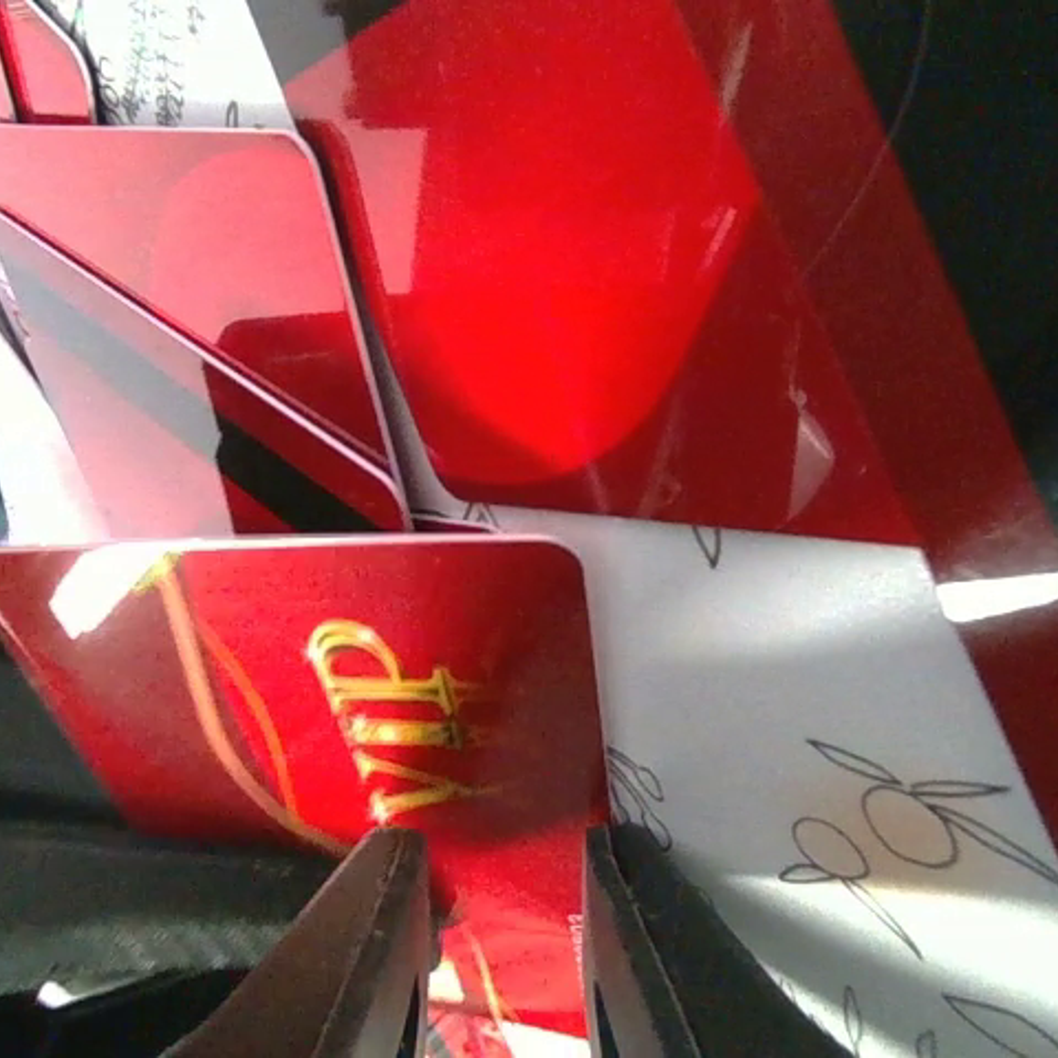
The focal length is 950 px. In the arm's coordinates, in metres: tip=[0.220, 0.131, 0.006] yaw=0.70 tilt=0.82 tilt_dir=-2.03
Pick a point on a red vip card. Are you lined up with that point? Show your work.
Red vip card: pixel (307, 688)
Spot straight below the gripper: (521, 873)
Gap right in the image ≈ -0.018 m
Gap up in the image ≈ 0.023 m
Image right, in the arm's axes = (cos(yaw), sin(yaw)) = (cos(0.70), sin(0.70)) = (0.765, 0.644)
Image up, in the arm's axes = (-sin(yaw), cos(yaw)) = (-0.644, 0.765)
Move = gap right · image right + gap up · image up = -0.018 · (0.765, 0.644) + 0.023 · (-0.644, 0.765) = (-0.029, 0.006) m
Goal = tip + move = (0.220, 0.131) + (-0.029, 0.006) = (0.191, 0.137) m
Length of the move = √((-0.029)² + 0.006²) = 0.030 m
Lined up (within 0.02 m)? 0.030 ≥ 0.02, so no
